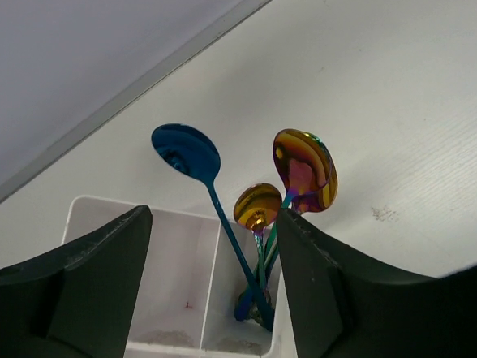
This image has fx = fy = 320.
the white divided box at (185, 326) left or right of hand: left
